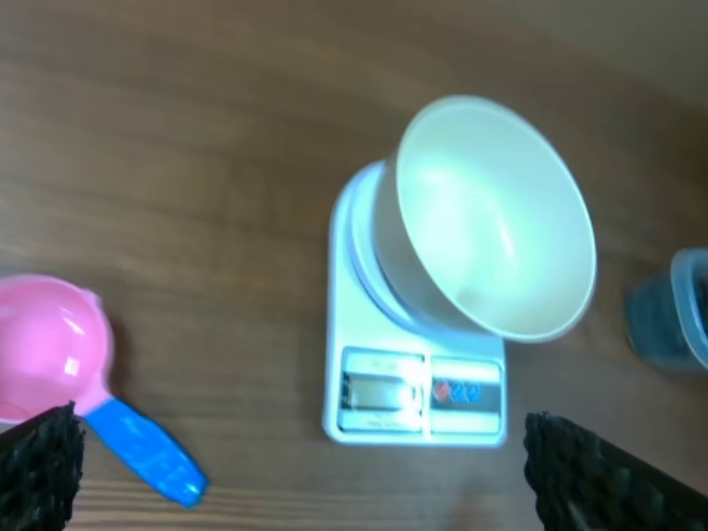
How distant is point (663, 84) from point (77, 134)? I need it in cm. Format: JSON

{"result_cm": 74}

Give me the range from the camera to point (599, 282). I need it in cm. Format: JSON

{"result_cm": 51}

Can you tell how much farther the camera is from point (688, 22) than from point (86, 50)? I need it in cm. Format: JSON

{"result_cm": 27}

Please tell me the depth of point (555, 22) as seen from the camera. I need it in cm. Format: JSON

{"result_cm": 59}

